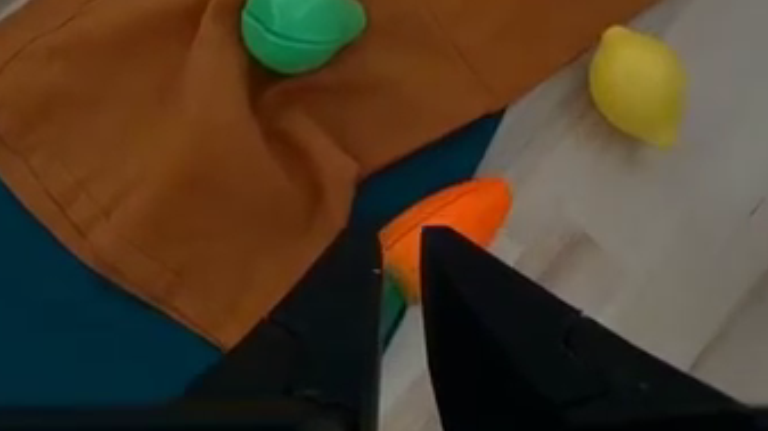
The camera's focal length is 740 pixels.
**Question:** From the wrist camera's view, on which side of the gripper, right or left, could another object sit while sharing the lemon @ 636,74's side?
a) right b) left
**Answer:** a

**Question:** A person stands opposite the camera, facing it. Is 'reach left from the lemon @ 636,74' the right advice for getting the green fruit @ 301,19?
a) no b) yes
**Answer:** a

